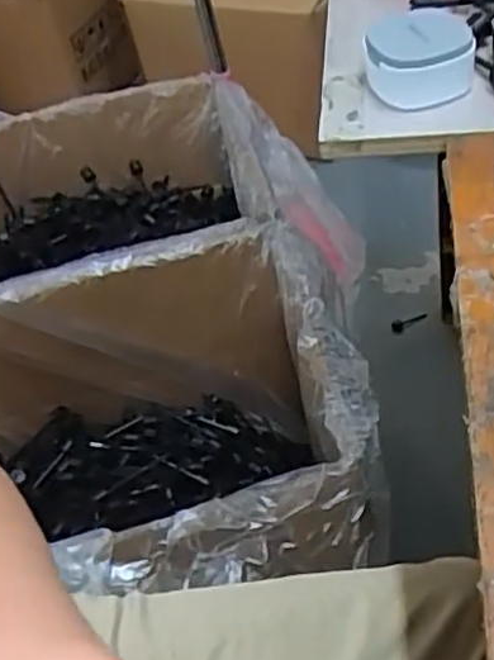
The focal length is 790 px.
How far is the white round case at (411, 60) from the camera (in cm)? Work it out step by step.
Edges: (364, 60), (474, 60)
Real span ≈ 5.9 cm
Span in the image = 474 − 364 = 110 px
Depth = focal length × real span ÷ span in the image = 790 × 5.9 ÷ 110 = 42.4 cm
